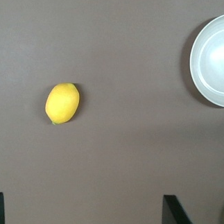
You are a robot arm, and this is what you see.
Input: Verify: TCP axis passes within 5 centimeters of the lemon @ (62, 102). True or false?
Output: false
Input: What is the forward (approach-axis) distance from the jaw tips to the lemon @ (62, 102)? Answer in cm.
Output: about 36.9 centimeters
